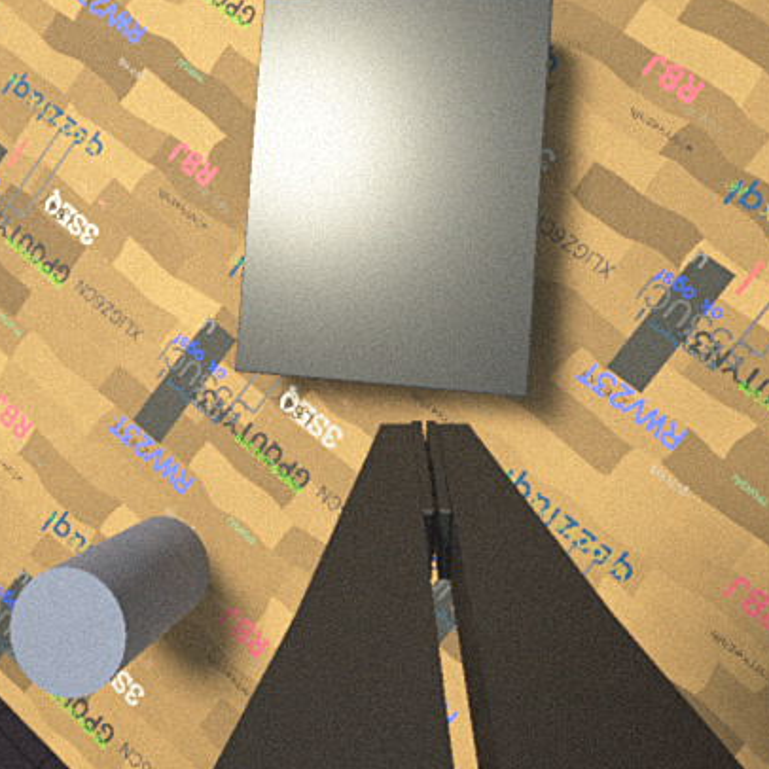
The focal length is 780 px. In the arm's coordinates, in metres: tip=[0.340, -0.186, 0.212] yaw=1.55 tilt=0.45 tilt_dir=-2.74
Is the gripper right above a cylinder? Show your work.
Cylinder: at (107, 605)
Where the gripper would land: (476, 377)
Offset right in the picture ≈ -0.139 m
Offset up in the picture ≈ -0.085 m
Picture right, in the arm's axes = (cos(yaw), sin(yaw)) = (cos(1.55), sin(1.55)) = (0.021, 1.000)
Picture up, in the arm's axes = (-sin(yaw), cos(yaw)) = (-1.000, 0.021)
Move = offset right × picture right + offset up × picture up = -0.139 × (0.021, 1.000) + (-0.085) × (-1.000, 0.021) = (0.082, -0.141) m
New position = tip + move = (0.340, -0.186) + (0.082, -0.141) = (0.422, -0.327) m
Length of the move = √(0.082² + (-0.141)²) = 0.163 m
Lined up (within 0.02 m)? 0.163 ≥ 0.02, so no
